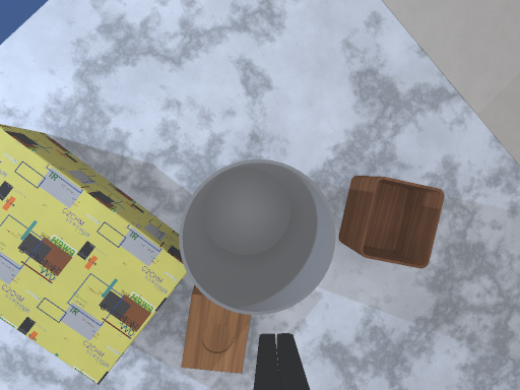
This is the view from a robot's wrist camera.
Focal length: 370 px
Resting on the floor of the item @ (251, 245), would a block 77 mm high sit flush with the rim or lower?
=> Yes.
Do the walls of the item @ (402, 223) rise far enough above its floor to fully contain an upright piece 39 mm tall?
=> Yes.
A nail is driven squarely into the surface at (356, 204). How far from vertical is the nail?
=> 90 deg.
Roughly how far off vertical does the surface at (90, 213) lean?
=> 90 deg.
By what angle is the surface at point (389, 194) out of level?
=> 0 deg.
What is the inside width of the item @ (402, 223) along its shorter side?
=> 55 mm.
